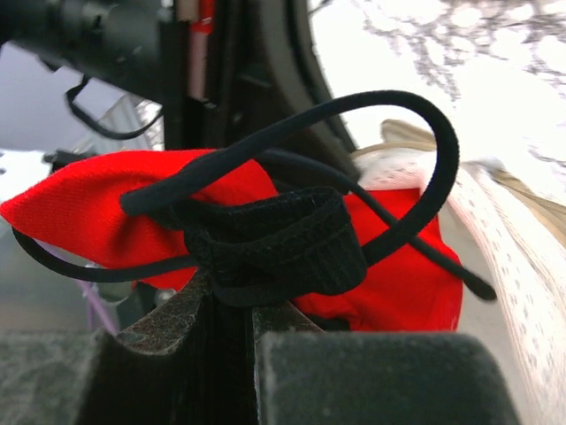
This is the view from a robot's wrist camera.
> Quick check: how far is pixel (83, 143) from pixel (526, 53)?
[A] 623 mm
[B] 896 mm
[C] 301 mm
[D] 433 mm
A
> How far off is pixel (215, 91) from pixel (219, 82)?
4 mm.
> What depth does the camera see pixel (526, 53) at?
[A] 223 mm
[B] 338 mm
B
> For this photo, is pixel (215, 91) or pixel (83, 143) closer to the camera?
[A] pixel (215, 91)
[B] pixel (83, 143)
A
> Find the depth of pixel (244, 64).
[A] 287 mm
[B] 548 mm
[C] 150 mm
[D] 79 mm
C
